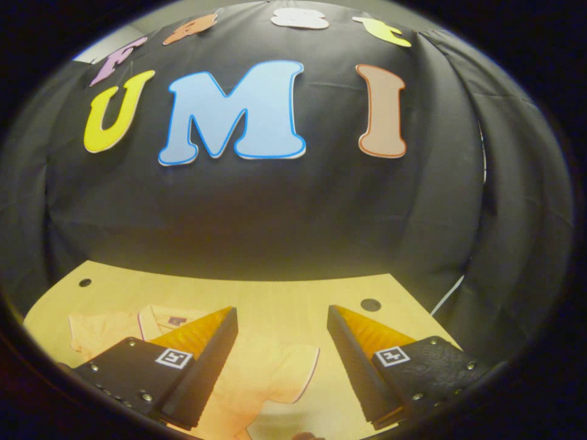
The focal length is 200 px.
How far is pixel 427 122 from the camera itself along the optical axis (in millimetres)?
427

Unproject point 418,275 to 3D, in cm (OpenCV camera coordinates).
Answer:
(44.4, 21.8, 56.2)

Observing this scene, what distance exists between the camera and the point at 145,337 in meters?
0.239

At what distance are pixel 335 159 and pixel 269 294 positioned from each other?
42.7 cm

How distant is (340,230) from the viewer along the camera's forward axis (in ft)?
1.704

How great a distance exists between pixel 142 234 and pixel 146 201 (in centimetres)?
11.6

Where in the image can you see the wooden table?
[269,290]

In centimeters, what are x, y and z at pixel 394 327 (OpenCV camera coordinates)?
(23.3, 27.1, 33.4)

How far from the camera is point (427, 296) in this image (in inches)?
22.63

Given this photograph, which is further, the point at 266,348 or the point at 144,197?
the point at 144,197

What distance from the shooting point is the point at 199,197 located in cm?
43.6

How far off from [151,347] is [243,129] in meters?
0.462

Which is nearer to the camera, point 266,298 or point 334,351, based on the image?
point 334,351

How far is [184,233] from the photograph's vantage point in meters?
0.462

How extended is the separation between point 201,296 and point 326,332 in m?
0.328

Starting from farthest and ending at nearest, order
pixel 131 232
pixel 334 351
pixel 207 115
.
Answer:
pixel 131 232, pixel 207 115, pixel 334 351

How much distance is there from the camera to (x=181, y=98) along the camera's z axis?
13.80 inches

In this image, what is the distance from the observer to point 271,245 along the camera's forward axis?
0.507 meters

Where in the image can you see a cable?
(449, 293)
